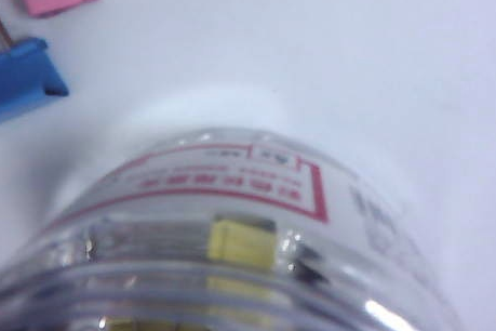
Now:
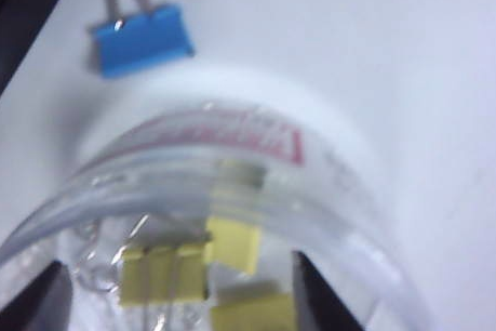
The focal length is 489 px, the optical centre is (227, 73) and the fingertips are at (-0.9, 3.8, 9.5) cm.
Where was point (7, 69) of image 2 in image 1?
out of view
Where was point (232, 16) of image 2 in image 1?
[107, 46]
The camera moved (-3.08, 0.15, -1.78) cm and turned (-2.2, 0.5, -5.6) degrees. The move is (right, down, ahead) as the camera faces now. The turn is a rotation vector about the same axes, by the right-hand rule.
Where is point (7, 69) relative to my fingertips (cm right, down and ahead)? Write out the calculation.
Match in image 1: out of view, so can't triangulate
Depth by eye ~ 13.3 cm
Right of the camera = (x - centre x) * depth / focal length = (7 - 227) * 13.3 / 489 = -6.0 cm
Down from the camera = (y - centre y) * depth / focal length = (69 - 73) * 13.3 / 489 = -0.1 cm
From the fingertips = (right, down, depth) - fingertips = (-6.0, -0.1, 13.3) - (-0.9, 3.8, 9.5) = (-5.1, -3.9, 3.8) cm
Would the fingertips close on that exact spot? no
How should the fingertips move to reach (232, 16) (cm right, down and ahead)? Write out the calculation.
Match in image 1: (107, 46)
Lens distortion: small
Without the rotation = (107, 46) rotated by (2.2, -0.5, 5.6) degrees = (106, 15)
Shift in x = 106 - 232 = -126 px
Pixels from centre = 106 - 227 = -121 px
Depth = (focal length * move right - pixels from centre * move ahead) / shift = (489 * (-3.08) - (-121) * (-1.78)) / (-126) = (-1506.12 - 215.38) / (-126) = -1721.5 / (-126) = 13.7 cm
Right of the camera = (x - centre x) * depth / focal length = (232 - 227) * 13.7 / 489 = 0.1 cm
Down from the camera = (y - centre y) * depth / focal length = (16 - 73) * 13.7 / 489 = -1.6 cm
From the fingertips = (right, down, depth) - fingertips = (0.1, -1.6, 13.7) - (-0.9, 3.8, 9.5) = (1.0, -5.4, 4.2) cm
Would the fingertips close on that exact spot? no
